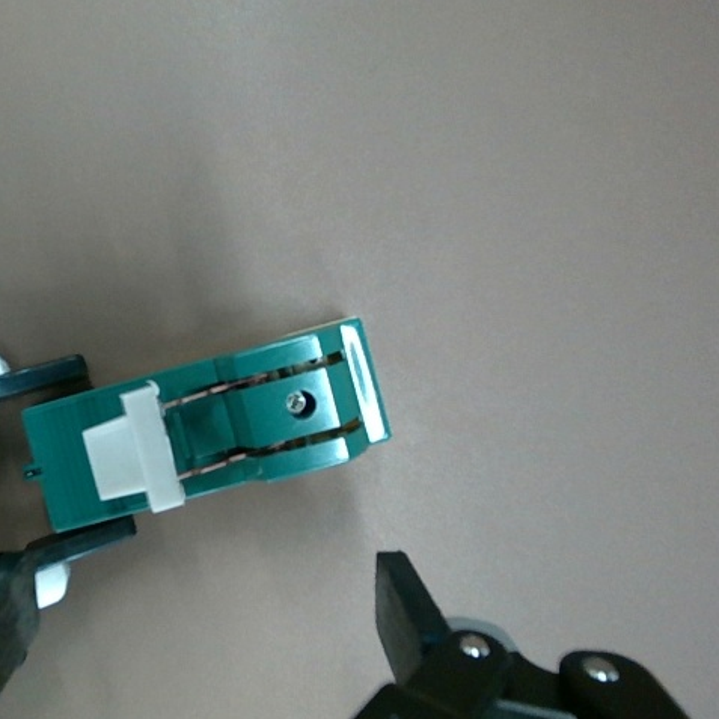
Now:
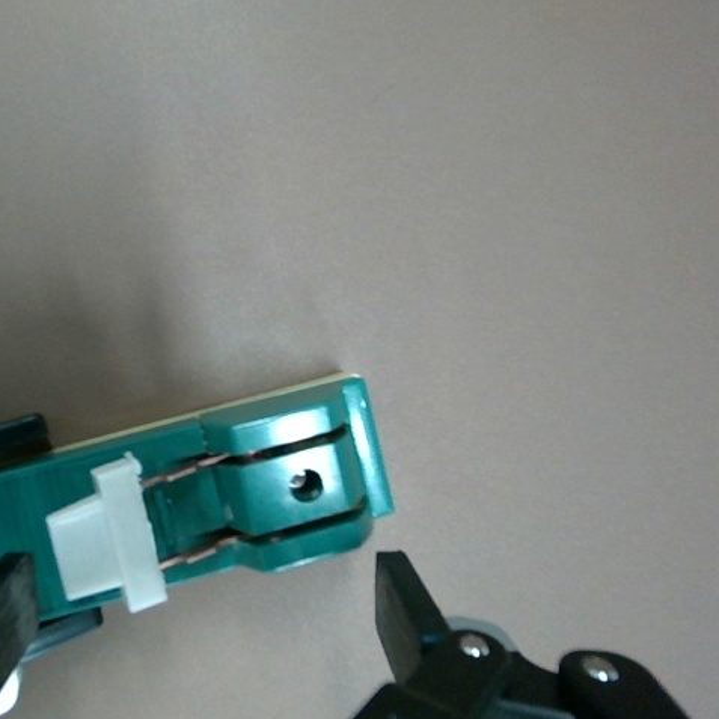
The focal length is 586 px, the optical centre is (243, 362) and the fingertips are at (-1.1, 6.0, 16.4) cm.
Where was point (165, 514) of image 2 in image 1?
[182, 433]
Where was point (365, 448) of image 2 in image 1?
[361, 380]
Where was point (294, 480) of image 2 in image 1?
[291, 400]
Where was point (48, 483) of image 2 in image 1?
[87, 409]
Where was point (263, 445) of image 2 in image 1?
[263, 371]
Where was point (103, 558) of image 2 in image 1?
[129, 466]
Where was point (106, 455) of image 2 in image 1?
[133, 384]
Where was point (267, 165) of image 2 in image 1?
[275, 136]
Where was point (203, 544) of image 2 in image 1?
[217, 460]
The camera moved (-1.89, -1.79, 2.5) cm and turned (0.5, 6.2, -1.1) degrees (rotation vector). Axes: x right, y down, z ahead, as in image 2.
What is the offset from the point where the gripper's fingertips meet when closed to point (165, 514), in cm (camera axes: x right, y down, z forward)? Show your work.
Match in image 1: (182, 433)
Lens distortion: small
Without the rotation = (182, 433) rotated by (-0.5, -6.2, 1.1) degrees = (115, 438)
Shift in y = 438 - 514 = -76 px
Pixels from centre = 438 - 362 = 76 px
Depth = (focal length * move down - pixels from centre * move ahead) / shift = (586 * (-1.79) - 76 * 2.5) / (-76) = (-1048.94 - 190) / (-76) = -1238.94 / (-76) = 16.3 cm
Right of the camera = (x - centre x) * depth / focal length = (165 - 243) * 16.3 / 586 = -2.2 cm
Down from the camera = (y - centre y) * depth / focal length = (514 - 362) * 16.3 / 586 = 4.2 cm
Offset = (right, down, depth) - fingertips = (-2.2, 4.2, 16.3) - (-1.1, 6.0, 16.4) = (-1.1, -1.8, -0.1) cm
Would closing now pinch that exact spot? maybe
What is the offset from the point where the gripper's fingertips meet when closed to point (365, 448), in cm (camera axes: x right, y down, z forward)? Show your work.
Match in image 1: (361, 380)
Lens distortion: small
Without the rotation = (361, 380) rotated by (-0.5, -6.2, 1.1) degrees = (296, 386)
Shift in x = 296 - 365 = -69 px
Pixels from centre = 296 - 243 = 53 px
Depth = (focal length * move right - pixels from centre * move ahead) / shift = (586 * (-1.89) - 53 * 2.5) / (-69) = (-1107.54 - 132.5) / (-69) = -1240.04 / (-69) = 18.0 cm
Right of the camera = (x - centre x) * depth / focal length = (365 - 243) * 18.0 / 586 = 3.7 cm
Down from the camera = (y - centre y) * depth / focal length = (448 - 362) * 18.0 / 586 = 2.6 cm
Offset = (right, down, depth) - fingertips = (3.7, 2.6, 18.0) - (-1.1, 6.0, 16.4) = (4.8, -3.4, 1.6) cm
Would closing now pinch that exact spot? no
